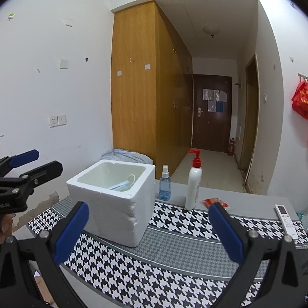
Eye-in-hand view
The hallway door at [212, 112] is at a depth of 349.4 centimetres.
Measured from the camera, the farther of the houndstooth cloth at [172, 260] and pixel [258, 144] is pixel [258, 144].
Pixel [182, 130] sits 275.3 centimetres from the camera.
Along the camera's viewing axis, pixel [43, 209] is 93.1 centimetres out.
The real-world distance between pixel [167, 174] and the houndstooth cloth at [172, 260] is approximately 28.3 centimetres.
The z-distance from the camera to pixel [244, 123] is 241.0 centimetres.
